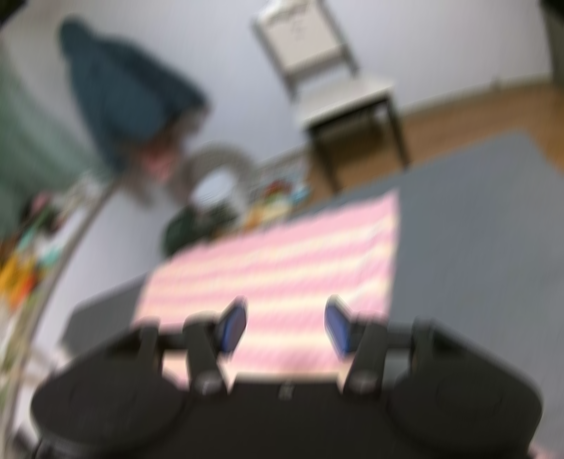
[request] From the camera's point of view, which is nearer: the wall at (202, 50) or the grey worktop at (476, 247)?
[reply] grey worktop
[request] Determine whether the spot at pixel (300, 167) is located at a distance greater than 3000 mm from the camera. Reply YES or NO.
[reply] NO
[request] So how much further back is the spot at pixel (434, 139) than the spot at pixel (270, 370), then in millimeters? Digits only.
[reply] 817
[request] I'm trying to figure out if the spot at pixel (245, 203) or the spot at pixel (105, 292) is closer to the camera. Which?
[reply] spot at pixel (105, 292)
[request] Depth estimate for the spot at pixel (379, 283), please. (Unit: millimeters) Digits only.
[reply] 275
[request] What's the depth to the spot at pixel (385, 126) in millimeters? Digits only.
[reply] 1324
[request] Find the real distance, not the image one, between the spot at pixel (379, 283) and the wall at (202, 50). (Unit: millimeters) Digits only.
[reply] 1387
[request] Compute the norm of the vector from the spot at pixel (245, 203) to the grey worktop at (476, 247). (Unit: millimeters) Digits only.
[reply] 1186
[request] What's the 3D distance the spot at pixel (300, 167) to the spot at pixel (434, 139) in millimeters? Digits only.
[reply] 729
